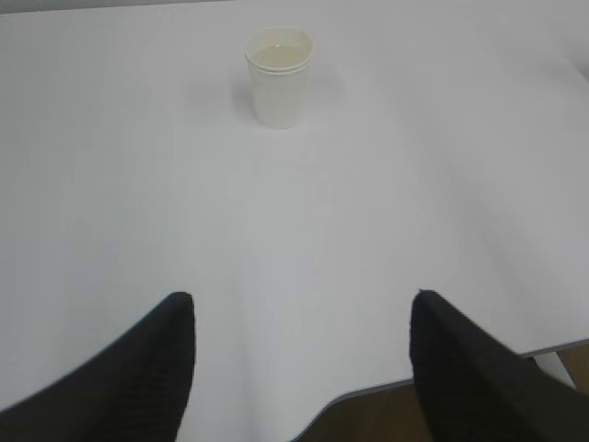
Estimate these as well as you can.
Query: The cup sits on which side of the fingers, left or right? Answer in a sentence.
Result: To line up with the cup, the gripper must shift left.
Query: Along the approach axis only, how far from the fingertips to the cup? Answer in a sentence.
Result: The along-axis distance from the fingertips to the cup works out to 415 mm.
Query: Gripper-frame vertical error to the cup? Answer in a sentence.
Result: According to the wrist camera, the cup sits relative to the claw's center line at 56 mm up.
